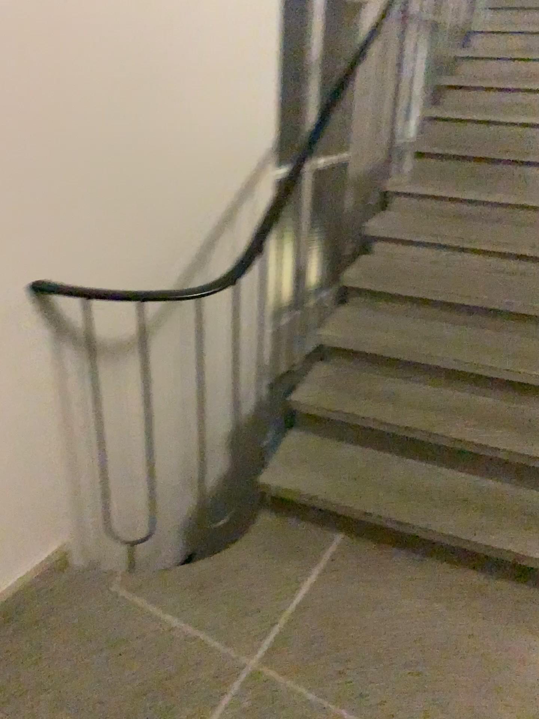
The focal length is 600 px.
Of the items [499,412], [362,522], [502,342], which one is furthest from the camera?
[502,342]

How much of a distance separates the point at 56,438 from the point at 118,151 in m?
0.84

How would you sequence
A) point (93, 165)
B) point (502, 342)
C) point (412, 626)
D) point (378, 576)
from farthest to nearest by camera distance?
1. point (502, 342)
2. point (378, 576)
3. point (412, 626)
4. point (93, 165)

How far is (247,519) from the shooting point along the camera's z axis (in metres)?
2.93

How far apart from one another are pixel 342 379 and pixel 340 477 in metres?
0.44

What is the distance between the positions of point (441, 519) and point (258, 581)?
0.62 meters

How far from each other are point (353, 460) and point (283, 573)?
50cm

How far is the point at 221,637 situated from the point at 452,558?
798 millimetres

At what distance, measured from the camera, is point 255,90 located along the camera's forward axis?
2.24 m

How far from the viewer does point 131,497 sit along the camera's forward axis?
2.14m

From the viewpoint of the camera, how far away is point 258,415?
2.84m

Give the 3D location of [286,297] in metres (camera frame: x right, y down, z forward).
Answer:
(0.08, -0.24, 2.69)

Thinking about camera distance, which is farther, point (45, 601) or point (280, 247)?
point (280, 247)

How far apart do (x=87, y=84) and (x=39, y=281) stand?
52 centimetres

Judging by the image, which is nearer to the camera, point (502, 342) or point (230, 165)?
point (230, 165)

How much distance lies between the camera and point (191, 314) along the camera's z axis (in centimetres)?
223

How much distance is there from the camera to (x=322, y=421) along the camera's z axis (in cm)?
239

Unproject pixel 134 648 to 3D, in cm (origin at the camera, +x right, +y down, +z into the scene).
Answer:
(-36, 80, 161)

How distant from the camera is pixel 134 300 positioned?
1662 mm

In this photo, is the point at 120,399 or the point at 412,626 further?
the point at 120,399

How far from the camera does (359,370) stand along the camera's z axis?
7.97 feet

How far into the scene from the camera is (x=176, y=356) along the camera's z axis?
87.0 inches

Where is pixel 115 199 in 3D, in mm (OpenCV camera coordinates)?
(-441, -438, 1719)
